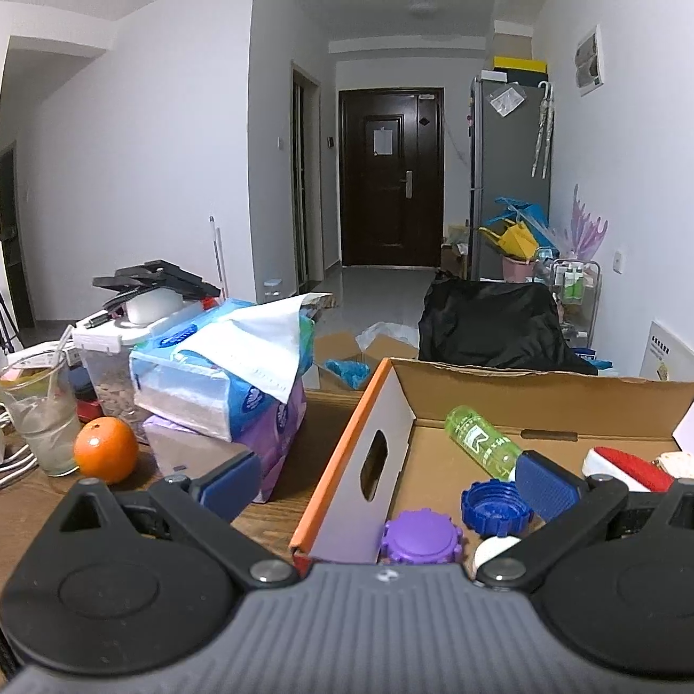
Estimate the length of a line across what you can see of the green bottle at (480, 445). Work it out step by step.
Actual span ≈ 3.1 cm
Edge pixels: (470, 457), (496, 429)
Span in the image = √((496 - 470)² + (457 - 429)²) = 38 px
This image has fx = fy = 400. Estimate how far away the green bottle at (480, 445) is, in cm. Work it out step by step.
Depth = focal length · actual span / span in the image = 400 · 3.1 / 38 = 32.6 cm
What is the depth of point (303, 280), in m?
3.498
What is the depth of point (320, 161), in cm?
351.2
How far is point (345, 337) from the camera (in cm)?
189.4
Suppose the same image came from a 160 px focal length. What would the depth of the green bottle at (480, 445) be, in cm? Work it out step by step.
Depth = focal length · actual span / span in the image = 160 · 3.1 / 38 = 13.1 cm
